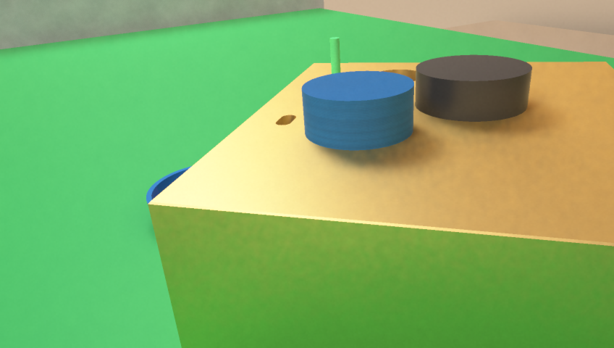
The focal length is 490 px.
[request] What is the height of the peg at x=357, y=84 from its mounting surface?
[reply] 1.7 centimeters
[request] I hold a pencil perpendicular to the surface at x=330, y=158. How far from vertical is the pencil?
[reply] 0°
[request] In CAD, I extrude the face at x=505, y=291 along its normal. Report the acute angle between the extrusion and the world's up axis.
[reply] 90°
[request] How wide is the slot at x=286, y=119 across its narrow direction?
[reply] 0.6 centimeters
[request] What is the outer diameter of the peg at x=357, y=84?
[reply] 4.0 centimeters
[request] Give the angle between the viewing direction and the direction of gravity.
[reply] 65°
